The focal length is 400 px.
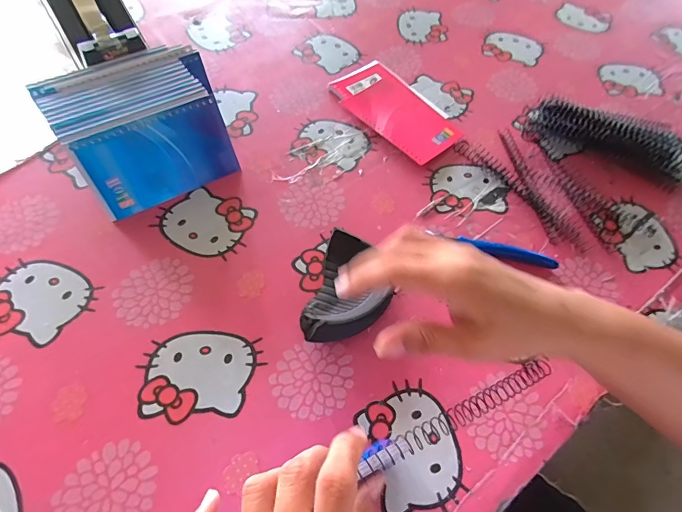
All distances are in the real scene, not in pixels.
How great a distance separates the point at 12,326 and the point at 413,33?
58.0 centimetres

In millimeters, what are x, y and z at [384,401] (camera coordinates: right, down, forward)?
(35, 116, 318)

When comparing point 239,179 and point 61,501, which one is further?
point 239,179

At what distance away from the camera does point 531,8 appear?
24.06 inches

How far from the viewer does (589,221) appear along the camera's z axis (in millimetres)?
415

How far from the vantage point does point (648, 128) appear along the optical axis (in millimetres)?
445

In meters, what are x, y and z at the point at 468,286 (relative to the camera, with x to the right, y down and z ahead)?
(0.072, 0.017, 0.226)

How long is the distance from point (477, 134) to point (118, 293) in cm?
41.4

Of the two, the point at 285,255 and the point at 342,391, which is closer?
the point at 342,391

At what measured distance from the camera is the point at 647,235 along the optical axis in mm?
404

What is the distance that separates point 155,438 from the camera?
0.295m

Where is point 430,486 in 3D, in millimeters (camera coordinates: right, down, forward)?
(65, 169, 291)

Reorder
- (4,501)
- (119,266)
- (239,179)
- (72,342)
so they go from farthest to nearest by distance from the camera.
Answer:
(239,179) → (119,266) → (72,342) → (4,501)

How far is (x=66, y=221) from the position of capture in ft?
1.264

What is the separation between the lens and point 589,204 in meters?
0.416

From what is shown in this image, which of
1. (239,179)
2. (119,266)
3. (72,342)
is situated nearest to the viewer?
(72,342)

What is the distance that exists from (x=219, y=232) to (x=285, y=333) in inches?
4.80

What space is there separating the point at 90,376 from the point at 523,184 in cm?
44.2

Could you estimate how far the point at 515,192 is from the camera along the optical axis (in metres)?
0.427

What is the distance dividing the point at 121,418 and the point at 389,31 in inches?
22.31

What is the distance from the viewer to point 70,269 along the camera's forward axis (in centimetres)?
35.9

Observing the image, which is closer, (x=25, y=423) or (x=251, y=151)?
(x=25, y=423)

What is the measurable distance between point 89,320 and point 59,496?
5.05 inches
